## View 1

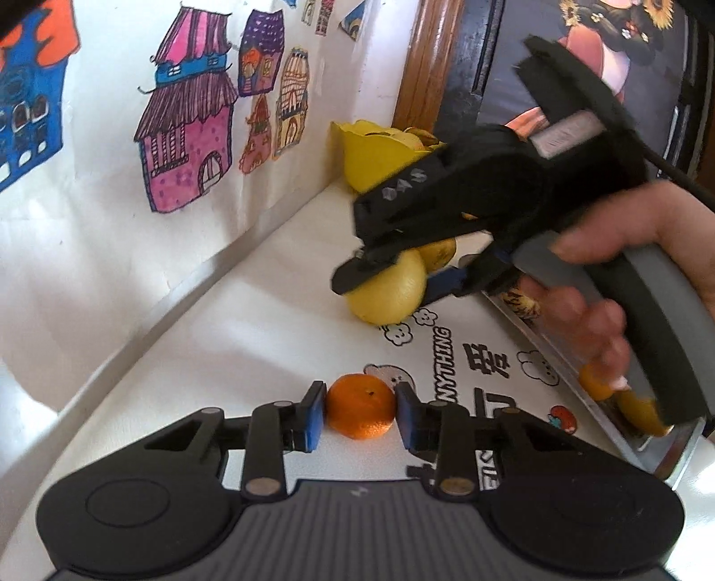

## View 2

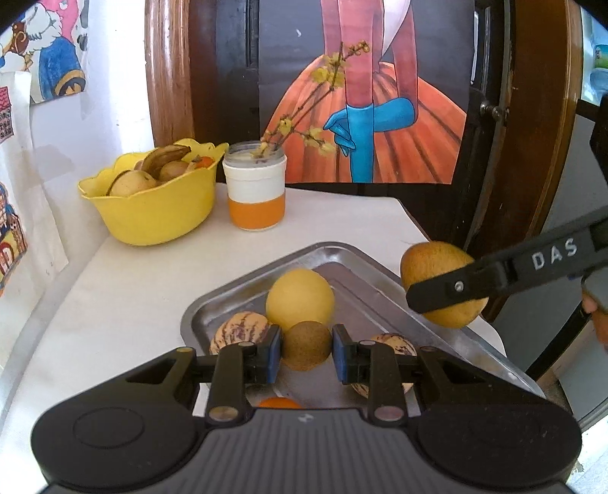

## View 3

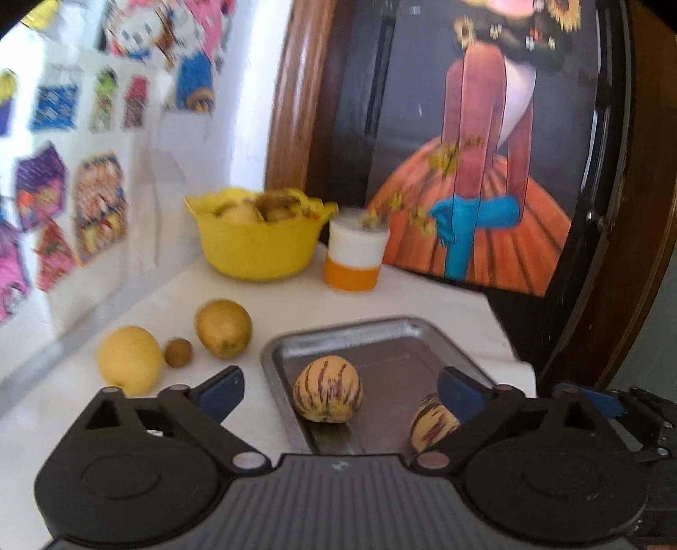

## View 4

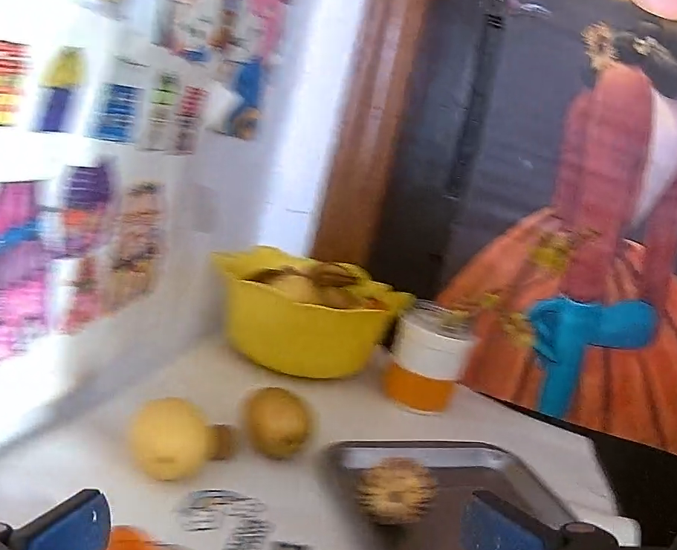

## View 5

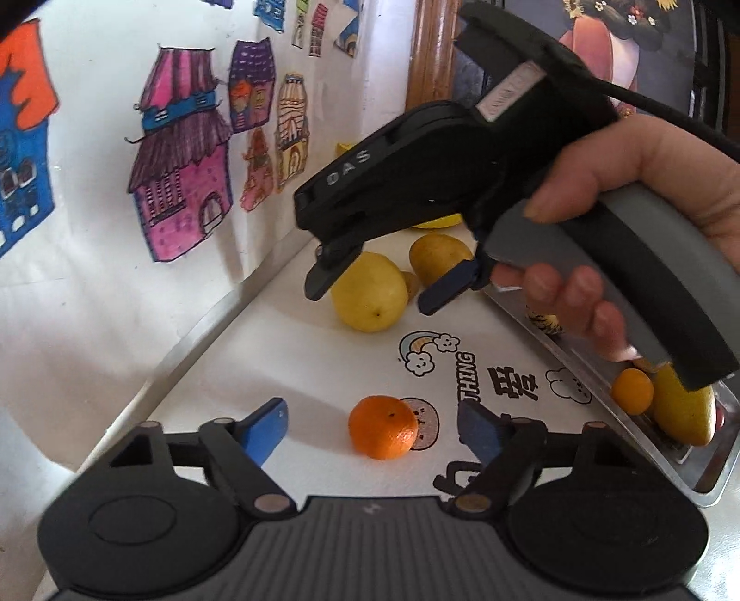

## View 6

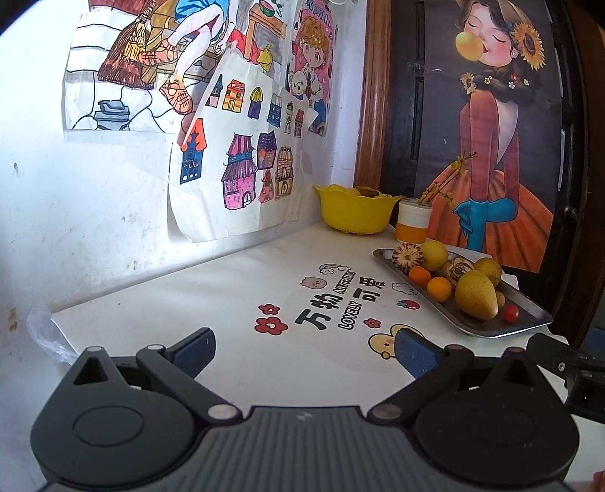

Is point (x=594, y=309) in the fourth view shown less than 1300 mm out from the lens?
yep
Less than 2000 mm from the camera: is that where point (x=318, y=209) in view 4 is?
yep
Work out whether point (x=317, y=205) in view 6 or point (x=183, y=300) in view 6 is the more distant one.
Farther: point (x=317, y=205) in view 6
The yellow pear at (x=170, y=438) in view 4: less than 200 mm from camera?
nope
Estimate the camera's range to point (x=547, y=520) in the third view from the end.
That's 398 mm.
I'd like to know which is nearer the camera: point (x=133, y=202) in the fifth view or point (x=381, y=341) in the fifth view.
The nearer one is point (x=133, y=202) in the fifth view.
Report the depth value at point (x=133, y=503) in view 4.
That's 300 mm.
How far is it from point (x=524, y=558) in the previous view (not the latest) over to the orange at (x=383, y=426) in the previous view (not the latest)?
About 109 mm.
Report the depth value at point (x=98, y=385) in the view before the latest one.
Somewhere near 106 mm.
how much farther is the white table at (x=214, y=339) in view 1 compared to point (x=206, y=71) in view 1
The white table at (x=214, y=339) in view 1 is 51 mm farther back.
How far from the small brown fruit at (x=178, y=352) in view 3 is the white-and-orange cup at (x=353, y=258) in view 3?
roughly 242 mm
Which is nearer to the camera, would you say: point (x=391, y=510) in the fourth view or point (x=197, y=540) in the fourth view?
That's point (x=197, y=540) in the fourth view.
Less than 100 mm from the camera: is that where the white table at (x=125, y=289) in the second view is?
nope
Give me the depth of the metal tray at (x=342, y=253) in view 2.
Looks like 307 mm.
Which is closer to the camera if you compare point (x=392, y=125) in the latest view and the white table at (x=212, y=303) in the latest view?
The closer one is the white table at (x=212, y=303) in the latest view.
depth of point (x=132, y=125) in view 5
It's about 98 mm away.
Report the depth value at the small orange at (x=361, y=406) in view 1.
133 mm, roughly.
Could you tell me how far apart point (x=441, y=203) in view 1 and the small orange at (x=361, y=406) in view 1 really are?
Approximately 86 mm.
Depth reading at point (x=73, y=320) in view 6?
It's 155 mm away.
